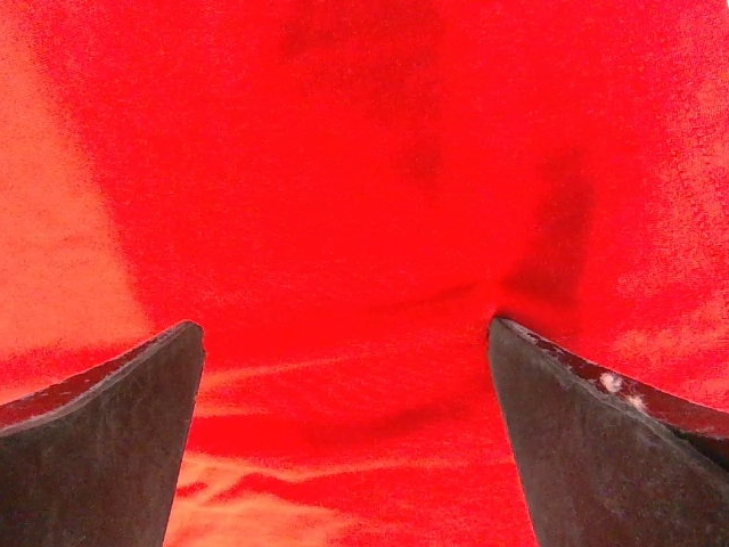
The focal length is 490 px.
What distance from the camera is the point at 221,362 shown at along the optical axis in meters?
0.175

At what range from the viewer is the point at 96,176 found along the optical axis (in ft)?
0.546

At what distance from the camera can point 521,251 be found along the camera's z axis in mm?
143

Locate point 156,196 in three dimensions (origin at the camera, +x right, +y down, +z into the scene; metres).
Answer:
(-0.071, -0.026, 0.164)

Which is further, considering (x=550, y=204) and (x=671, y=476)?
(x=550, y=204)

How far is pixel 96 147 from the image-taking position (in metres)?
0.163

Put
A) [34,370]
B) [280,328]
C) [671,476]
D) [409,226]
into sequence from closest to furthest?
[671,476]
[409,226]
[280,328]
[34,370]

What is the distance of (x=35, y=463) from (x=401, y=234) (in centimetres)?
10.7

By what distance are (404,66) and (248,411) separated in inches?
5.13

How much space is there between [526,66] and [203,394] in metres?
0.154

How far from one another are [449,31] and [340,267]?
73 mm

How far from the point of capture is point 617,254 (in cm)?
13.6

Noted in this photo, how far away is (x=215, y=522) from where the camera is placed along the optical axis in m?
0.213

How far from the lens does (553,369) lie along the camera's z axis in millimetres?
105

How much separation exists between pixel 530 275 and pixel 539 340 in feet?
0.088

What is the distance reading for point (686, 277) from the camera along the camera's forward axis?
0.135m

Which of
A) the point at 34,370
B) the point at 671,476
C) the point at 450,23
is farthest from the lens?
the point at 34,370

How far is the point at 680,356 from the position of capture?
143 mm

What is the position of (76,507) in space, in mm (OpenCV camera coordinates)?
(-47, 39, 78)

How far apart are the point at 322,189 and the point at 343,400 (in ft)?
0.239

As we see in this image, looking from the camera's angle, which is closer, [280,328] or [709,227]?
[709,227]

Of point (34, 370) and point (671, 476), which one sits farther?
point (34, 370)

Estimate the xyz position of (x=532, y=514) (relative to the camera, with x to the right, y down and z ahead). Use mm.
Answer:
(40, 58, 118)
